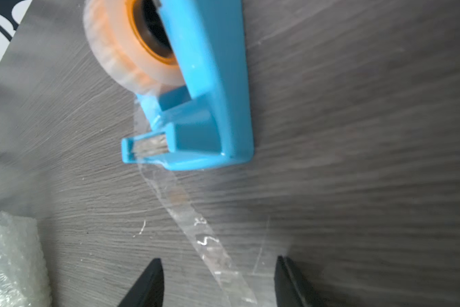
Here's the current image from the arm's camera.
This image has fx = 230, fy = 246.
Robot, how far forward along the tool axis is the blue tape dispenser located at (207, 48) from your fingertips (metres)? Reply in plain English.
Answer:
Along the gripper's pointing direction, the blue tape dispenser located at (207, 48) lies ahead of the fingertips by 0.035 metres.
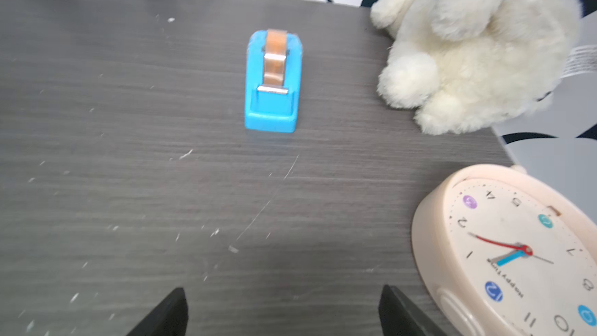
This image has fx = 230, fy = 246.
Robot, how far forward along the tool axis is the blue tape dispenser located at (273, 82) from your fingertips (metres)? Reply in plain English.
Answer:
Along the gripper's pointing direction, the blue tape dispenser located at (273, 82) lies ahead of the fingertips by 0.164 metres.
